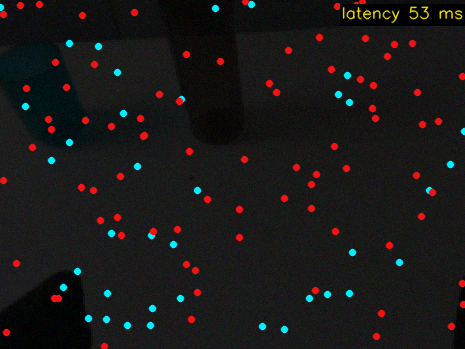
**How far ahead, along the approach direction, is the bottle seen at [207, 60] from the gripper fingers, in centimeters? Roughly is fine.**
35 cm

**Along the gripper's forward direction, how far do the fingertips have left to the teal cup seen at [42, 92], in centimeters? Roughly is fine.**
39 cm

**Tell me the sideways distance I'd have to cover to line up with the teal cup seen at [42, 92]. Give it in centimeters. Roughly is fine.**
21 cm to the left

